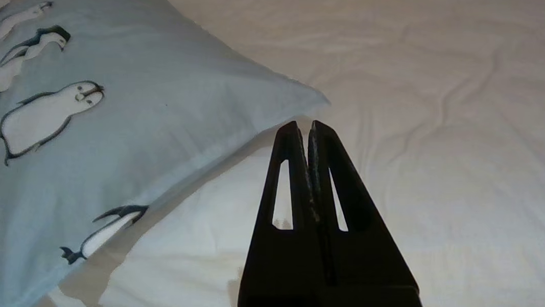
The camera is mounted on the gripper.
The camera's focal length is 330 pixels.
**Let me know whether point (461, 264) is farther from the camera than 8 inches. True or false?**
True

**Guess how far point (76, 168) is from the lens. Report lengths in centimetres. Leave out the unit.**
31.4

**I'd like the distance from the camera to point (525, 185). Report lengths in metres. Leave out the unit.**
0.411

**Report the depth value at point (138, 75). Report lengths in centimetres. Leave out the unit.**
35.3

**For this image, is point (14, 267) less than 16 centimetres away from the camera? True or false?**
False

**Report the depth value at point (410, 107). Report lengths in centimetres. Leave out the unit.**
52.1

